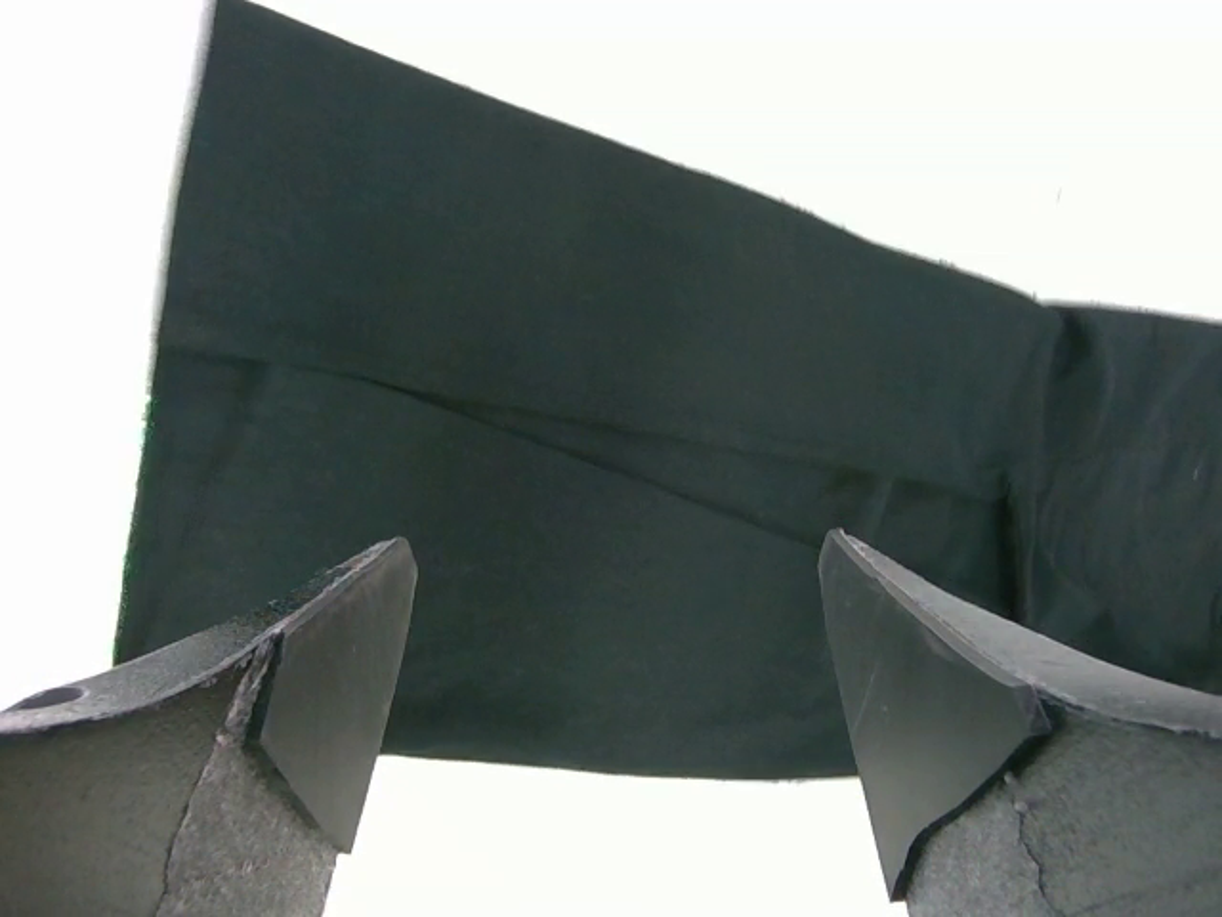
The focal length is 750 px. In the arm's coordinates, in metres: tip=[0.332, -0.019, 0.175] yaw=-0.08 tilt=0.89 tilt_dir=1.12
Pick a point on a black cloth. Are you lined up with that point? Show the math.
Black cloth: at (472, 329)
Spot straight below the gripper: (449, 482)
Gap right in the picture ≈ 0.010 m
Gap up in the picture ≈ 0.061 m
Picture right, in the arm's axes = (cos(yaw), sin(yaw)) = (cos(-0.08), sin(-0.08)) = (0.997, -0.080)
Picture up, in the arm's axes = (-sin(yaw), cos(yaw)) = (0.080, 0.997)
Move = gap right × picture right + gap up × picture up = 0.010 × (0.997, -0.080) + 0.061 × (0.080, 0.997) = (0.015, 0.060) m
Goal = tip + move = (0.332, -0.019) + (0.015, 0.060) = (0.347, 0.041) m
Distance to move = √(0.015² + 0.060²) = 0.062 m
Lined up (within 0.02 m)? 0.062 ≥ 0.02, so no
